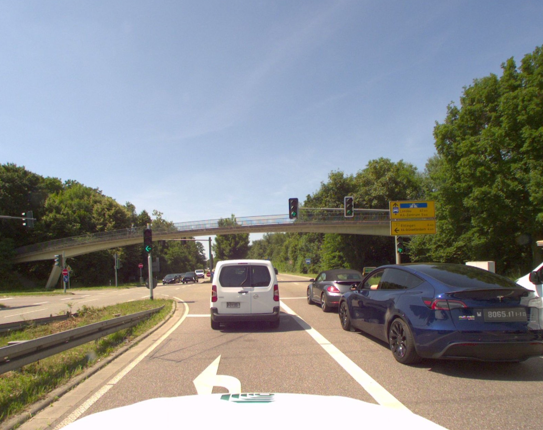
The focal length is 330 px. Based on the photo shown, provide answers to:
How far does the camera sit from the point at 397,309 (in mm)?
5324

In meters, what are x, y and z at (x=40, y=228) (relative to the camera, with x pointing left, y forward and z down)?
(35.23, 47.74, 1.99)

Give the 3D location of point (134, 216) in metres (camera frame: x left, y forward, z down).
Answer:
(31.29, 73.45, 0.43)

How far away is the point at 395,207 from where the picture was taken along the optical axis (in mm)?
23507

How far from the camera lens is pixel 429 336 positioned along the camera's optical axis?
185 inches

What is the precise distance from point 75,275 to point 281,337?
49553 mm

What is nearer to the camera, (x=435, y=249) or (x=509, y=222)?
(x=509, y=222)

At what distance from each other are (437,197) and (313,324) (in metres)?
22.5

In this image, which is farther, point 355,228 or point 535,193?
point 355,228

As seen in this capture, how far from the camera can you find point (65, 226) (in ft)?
166

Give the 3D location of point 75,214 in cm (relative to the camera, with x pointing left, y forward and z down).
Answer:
(3344, 5442, -11)

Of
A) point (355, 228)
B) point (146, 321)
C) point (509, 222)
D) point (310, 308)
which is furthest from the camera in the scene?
point (355, 228)

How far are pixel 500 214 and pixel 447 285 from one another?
21848 millimetres

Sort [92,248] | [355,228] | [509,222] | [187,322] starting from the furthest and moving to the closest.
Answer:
[92,248] > [355,228] > [509,222] > [187,322]

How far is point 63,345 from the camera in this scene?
4.65m

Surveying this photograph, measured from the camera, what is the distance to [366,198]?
37.6 meters

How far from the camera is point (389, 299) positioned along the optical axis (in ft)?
18.8

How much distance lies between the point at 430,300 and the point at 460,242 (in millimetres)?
28361

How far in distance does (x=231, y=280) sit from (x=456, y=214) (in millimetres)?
23030

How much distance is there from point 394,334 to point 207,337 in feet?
13.2

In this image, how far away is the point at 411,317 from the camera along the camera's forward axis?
499 centimetres

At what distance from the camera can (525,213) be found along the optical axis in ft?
71.0

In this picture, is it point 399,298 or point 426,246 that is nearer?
point 399,298
